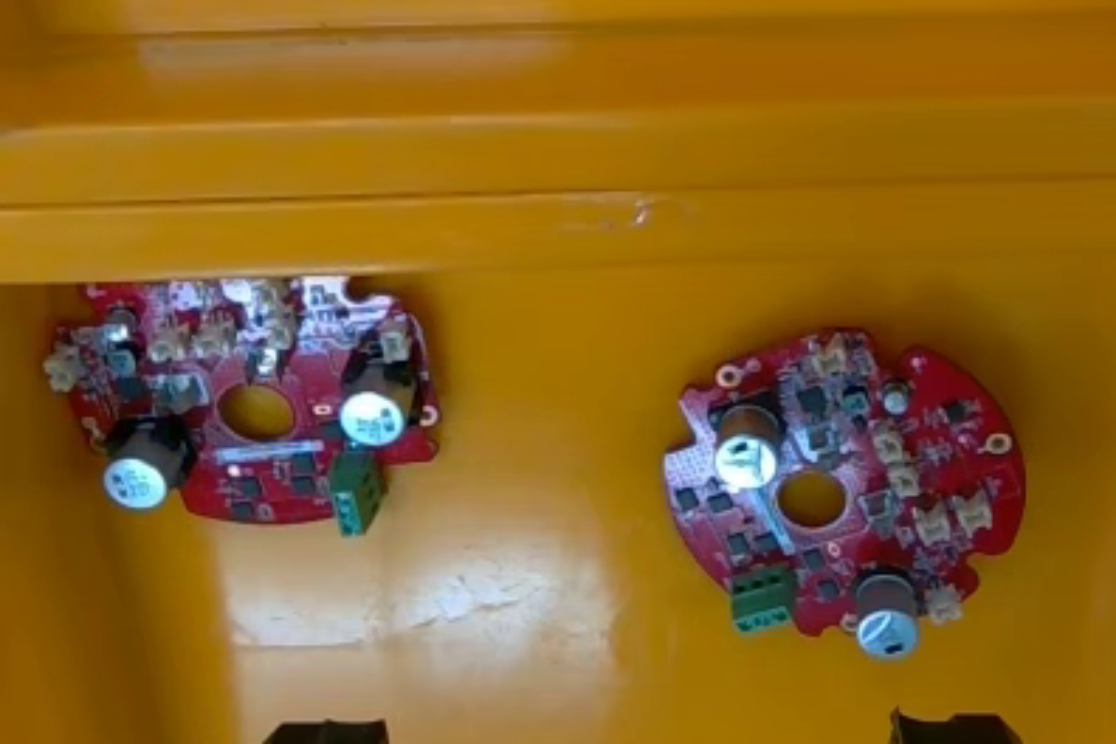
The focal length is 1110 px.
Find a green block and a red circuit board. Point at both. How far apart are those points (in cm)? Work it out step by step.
Green block: pixel (759, 601), depth: about 29.4 cm
Red circuit board: pixel (942, 480), depth: about 28.1 cm
Difference across the image: about 5.7 cm
Depth difference = 29.4 - 28.1 = 1.3 cm
Total distance = sqrt(difference across the image^2 + depth difference^2) = sqrt(5.7^2 + 1.3^2) = 5.8 cm
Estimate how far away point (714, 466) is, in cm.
27.3
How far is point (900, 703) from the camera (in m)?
0.32
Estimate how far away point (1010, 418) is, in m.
0.29
